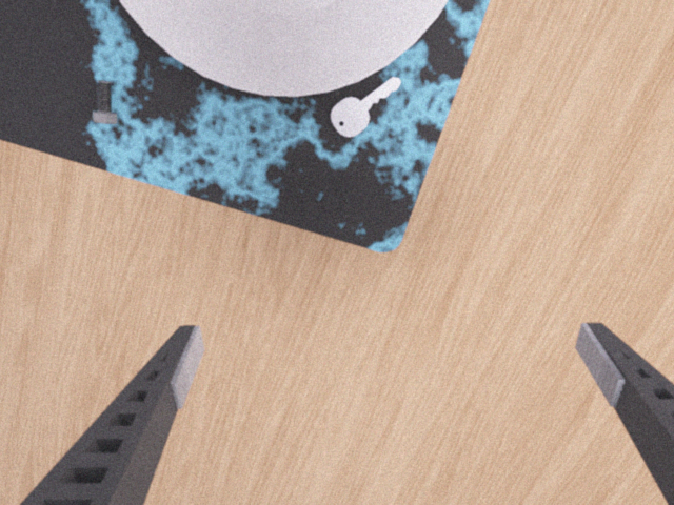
Prompt: Range to the bolt seen at (104, 104) in cm?
Response: 36.9

Prompt: Distance of the key seen at (359, 109) from the lens in cm?
Response: 37.2

Prompt: Please compute the straight-line distance between the key seen at (359, 109) and the spot at (384, 158). [cm]
Response: 4.1

